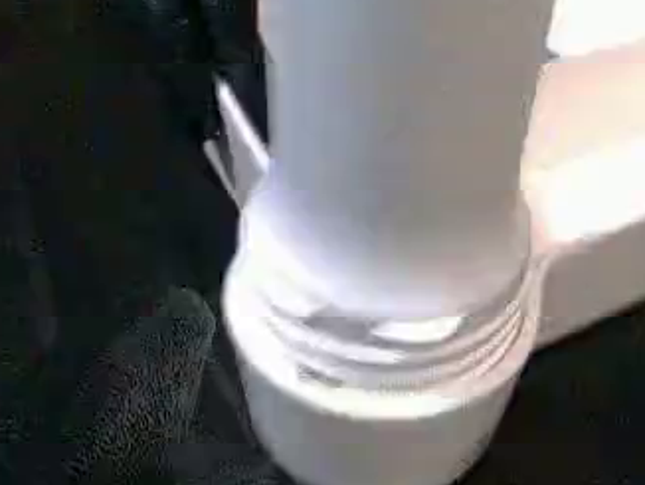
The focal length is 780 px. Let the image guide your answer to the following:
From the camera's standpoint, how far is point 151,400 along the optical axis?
8.2cm

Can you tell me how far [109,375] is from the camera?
81mm

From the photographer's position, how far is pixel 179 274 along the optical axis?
210mm

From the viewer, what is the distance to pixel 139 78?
27.7cm

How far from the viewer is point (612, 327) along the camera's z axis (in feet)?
0.630

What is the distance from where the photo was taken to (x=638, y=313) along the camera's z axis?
0.639 ft

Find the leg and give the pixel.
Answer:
(388,113)

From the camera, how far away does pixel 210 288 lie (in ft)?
0.675
